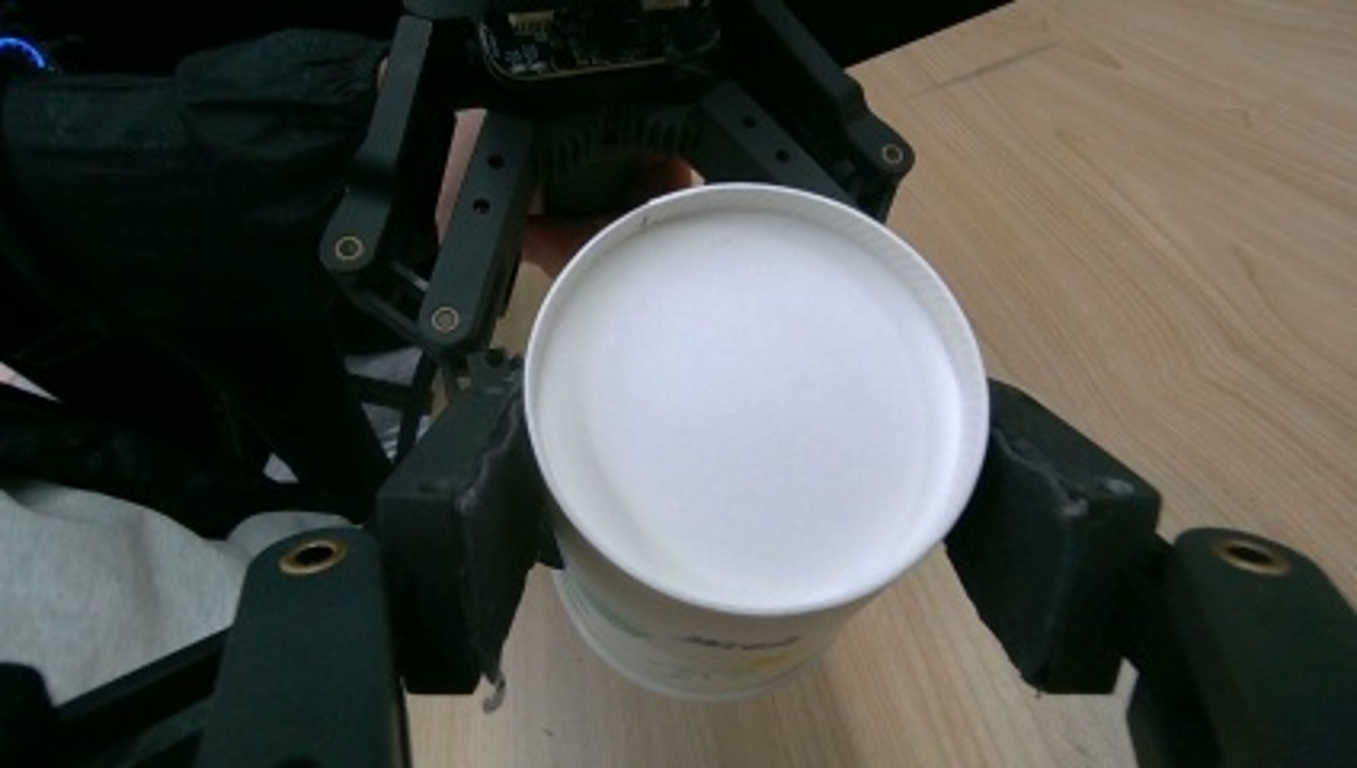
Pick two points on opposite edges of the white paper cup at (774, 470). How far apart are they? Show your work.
Real span: about 5.3 cm
Edge pixels: (577, 260), (883, 587)
Apparent span = sqrt((883 - 577)^2 + (587 - 260)^2) = 448 px
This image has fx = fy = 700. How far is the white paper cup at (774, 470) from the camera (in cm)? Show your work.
Distance = focal length * real span / apparent span = 700 * 5.3 / 448 = 8.3 cm
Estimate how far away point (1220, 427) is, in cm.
21.6
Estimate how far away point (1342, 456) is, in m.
0.200
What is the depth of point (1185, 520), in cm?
20.1
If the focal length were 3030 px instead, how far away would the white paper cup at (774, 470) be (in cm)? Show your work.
Distance = focal length * real span / apparent span = 3030 * 5.3 / 448 = 35.8 cm
